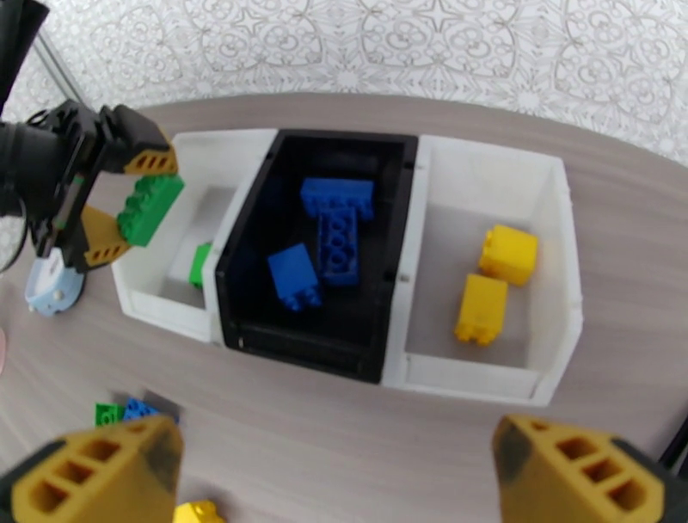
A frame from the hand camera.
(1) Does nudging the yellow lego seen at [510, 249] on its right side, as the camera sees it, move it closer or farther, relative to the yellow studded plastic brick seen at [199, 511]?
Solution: closer
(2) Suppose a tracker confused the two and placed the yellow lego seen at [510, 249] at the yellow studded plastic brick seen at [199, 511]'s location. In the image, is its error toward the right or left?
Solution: left
